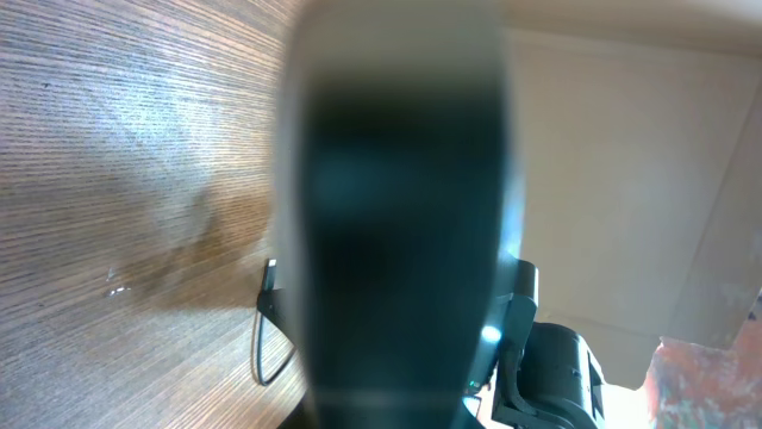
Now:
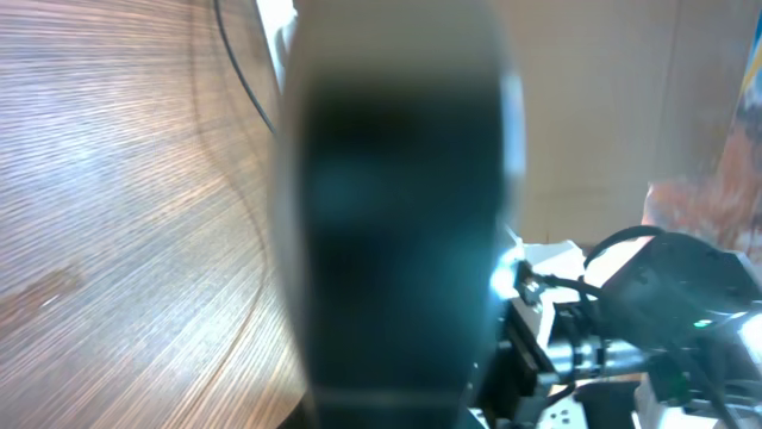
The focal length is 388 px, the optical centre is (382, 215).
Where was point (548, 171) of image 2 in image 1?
[567, 294]
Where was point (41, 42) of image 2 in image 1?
[265, 86]
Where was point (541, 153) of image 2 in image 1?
[565, 276]
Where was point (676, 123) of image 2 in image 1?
[698, 290]
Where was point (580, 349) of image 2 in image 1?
out of view
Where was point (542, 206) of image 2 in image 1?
hidden
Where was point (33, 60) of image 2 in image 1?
[258, 96]
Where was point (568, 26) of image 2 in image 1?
[617, 175]
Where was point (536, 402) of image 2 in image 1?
out of view
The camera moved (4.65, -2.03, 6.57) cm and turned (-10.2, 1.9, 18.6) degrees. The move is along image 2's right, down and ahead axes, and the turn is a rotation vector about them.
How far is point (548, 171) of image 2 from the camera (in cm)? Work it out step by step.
Match in image 1: (567, 294)
Lens distortion: small
Corrected for the turn = (567, 294) rotated by (10.2, -1.9, -18.6) degrees = (555, 165)
Parallax in x = 555 - 548 = 7 px, too small to triangulate
Depth ≈ 91.9 cm
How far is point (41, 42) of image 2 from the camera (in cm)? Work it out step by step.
Match in image 1: (265, 86)
Lens distortion: small
Corrected for the turn = (265, 86) rotated by (10.2, -1.9, -18.6) degrees = (192, 54)
Parallax in x = 192 - 41 = 151 px
Pixels from centre = 192 - 382 = -190 px
Depth = (focal length · move right - pixels from centre · move ahead) / parallax = (388 · 4.65 - (-190) · 6.57) / 151 = (1804.2 - (-1248.3)) / 151 = 3052.5 / 151 = 20.2 cm
